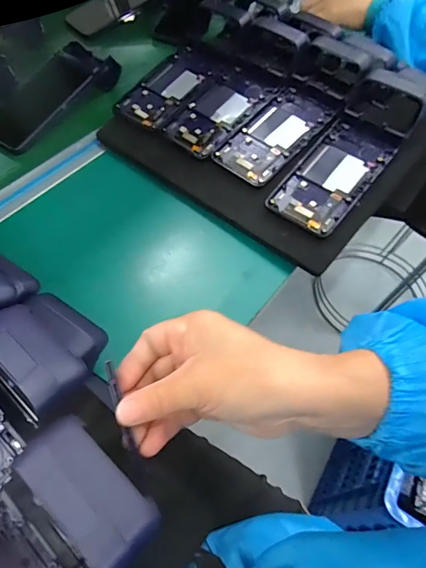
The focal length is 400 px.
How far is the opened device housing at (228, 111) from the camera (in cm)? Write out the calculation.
Edges: (247, 77), (188, 152)
True span ≈ 12.7 cm
Apparent span = √((247 − 188)² + (152 − 77)²) = 95 px
Depth = focal length × true span ÷ apparent span = 400 × 12.7 ÷ 95 = 53.5 cm
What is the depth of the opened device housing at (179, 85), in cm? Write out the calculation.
Edges: (115, 112), (229, 72)
True span ≈ 16.8 cm
Apparent span = √((229 − 115)² + (112 − 72)²) = 121 px
Depth = focal length × true span ÷ apparent span = 400 × 16.8 ÷ 121 = 55.5 cm
